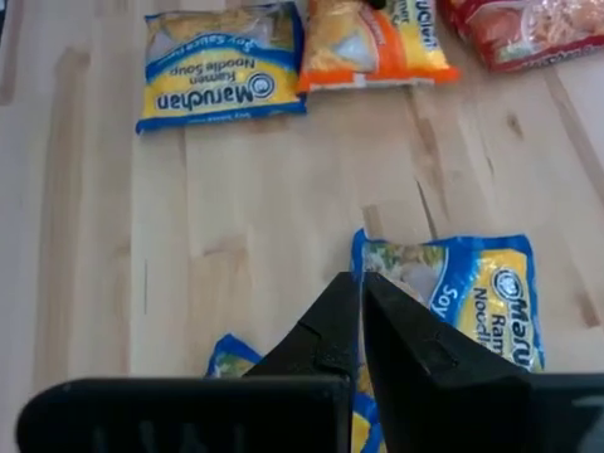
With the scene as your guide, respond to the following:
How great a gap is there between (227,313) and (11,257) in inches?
7.21

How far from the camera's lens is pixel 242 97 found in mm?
321

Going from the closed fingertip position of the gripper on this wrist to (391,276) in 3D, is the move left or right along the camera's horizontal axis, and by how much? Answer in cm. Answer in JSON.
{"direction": "right", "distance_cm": 3.9}

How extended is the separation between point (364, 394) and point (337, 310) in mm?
168

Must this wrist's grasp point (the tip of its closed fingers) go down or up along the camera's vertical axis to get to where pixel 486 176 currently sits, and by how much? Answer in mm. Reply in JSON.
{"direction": "up", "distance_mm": 54}

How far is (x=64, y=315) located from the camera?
30.6cm

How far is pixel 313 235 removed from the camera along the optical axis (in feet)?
0.97

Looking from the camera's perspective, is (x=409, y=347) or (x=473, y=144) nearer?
(x=409, y=347)

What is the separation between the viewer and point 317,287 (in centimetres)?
28.2

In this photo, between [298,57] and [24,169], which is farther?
[24,169]

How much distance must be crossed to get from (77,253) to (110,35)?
8.67 inches

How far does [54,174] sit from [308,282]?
237 millimetres

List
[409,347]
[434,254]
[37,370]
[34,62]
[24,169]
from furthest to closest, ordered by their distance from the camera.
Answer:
[34,62] > [24,169] > [37,370] > [434,254] > [409,347]

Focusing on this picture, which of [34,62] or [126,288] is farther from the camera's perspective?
[34,62]

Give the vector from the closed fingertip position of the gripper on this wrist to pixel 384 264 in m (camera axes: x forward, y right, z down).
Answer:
(0.151, 0.035, 0.006)

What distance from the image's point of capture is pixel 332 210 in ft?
0.99

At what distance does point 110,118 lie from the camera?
36.6cm

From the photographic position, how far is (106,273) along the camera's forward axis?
0.31 m

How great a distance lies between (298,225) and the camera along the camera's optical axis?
30.1 cm

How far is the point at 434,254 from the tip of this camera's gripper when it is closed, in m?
0.17

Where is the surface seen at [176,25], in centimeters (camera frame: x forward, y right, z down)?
(35.0, -10.5, -16.9)

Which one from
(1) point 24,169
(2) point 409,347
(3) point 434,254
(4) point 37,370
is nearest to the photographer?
(2) point 409,347

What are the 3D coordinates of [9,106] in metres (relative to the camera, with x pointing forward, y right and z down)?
(0.390, -0.268, -0.110)

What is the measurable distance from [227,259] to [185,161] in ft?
0.30

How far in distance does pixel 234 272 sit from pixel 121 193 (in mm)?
120

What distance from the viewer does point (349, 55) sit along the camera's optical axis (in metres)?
0.31

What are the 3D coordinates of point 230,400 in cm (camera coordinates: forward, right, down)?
(3.6, -0.6, 1.5)
